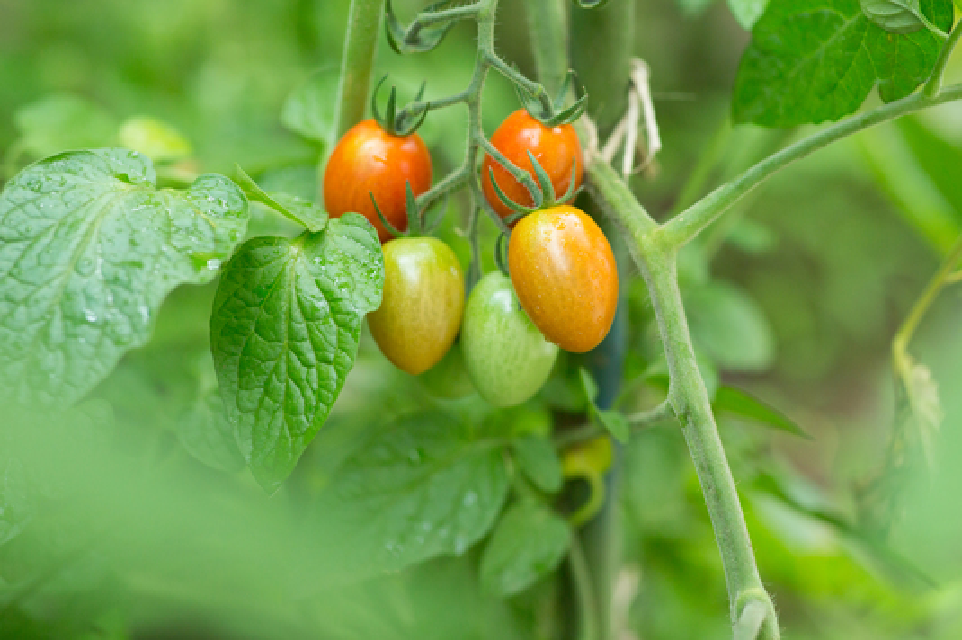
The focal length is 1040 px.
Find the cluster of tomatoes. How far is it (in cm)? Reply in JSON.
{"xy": [497, 304], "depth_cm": 26.6}
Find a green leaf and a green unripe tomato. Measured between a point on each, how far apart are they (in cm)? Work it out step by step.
Green leaf: at (292, 335), depth ≈ 24.3 cm
Green unripe tomato: at (418, 302), depth ≈ 26.1 cm
Gap in the image plane ≈ 2.7 cm
Depth gap = 26.1 - 24.3 = 1.8 cm
Straight-line distance = √(gap in the image plane² + depth gap²) = √(2.7² + 1.8²) = 3.2 cm
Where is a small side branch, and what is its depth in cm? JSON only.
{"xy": [810, 146], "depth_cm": 25.5}
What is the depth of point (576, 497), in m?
0.358
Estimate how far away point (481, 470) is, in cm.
31.9
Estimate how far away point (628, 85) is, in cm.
31.2
